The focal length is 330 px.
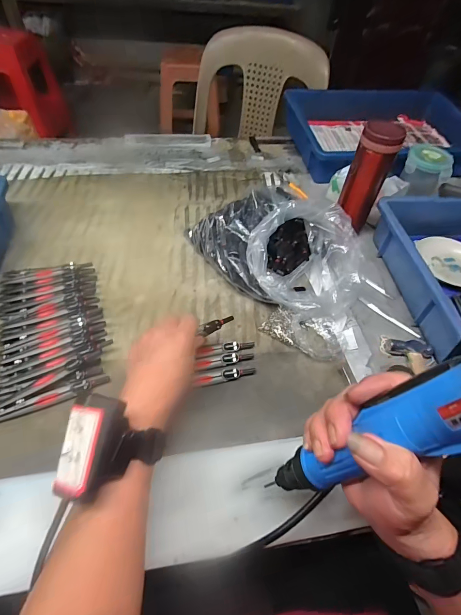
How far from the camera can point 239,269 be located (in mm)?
491

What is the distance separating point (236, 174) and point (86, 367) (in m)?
0.516

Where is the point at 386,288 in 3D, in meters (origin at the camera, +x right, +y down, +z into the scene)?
(0.257, -0.032, 0.540)

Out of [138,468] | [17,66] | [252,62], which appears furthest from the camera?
[17,66]

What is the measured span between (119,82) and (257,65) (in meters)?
1.880

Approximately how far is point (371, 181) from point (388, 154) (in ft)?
0.151

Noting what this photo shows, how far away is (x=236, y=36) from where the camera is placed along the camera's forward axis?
0.932 meters

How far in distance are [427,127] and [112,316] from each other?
98.4 cm

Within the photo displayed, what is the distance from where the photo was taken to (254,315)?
49.0 centimetres

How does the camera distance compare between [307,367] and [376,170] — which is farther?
[376,170]

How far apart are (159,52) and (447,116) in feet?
6.674

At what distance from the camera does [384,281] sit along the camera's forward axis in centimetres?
55.0

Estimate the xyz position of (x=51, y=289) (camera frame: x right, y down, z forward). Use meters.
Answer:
(-0.255, -0.026, 0.466)

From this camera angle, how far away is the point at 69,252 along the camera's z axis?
0.540 meters

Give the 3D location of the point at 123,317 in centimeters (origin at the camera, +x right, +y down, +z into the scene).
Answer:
(-15.4, 1.4, 47.0)

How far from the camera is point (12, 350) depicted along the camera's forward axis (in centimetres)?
41.6

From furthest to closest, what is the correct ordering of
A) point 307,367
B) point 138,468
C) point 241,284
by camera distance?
point 241,284 > point 307,367 > point 138,468

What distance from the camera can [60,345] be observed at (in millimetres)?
411

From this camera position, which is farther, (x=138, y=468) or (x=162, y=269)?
(x=162, y=269)

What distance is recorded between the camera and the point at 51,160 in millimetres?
699

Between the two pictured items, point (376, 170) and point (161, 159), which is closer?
point (376, 170)

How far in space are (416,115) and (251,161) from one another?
0.542 m

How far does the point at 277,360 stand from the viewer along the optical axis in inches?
17.49
